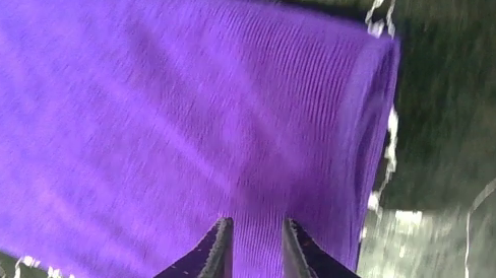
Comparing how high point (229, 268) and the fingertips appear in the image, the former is lower.
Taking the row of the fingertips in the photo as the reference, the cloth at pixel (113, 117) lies above it.
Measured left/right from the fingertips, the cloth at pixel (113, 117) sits 60 mm to the left.
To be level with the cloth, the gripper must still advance 45 mm.
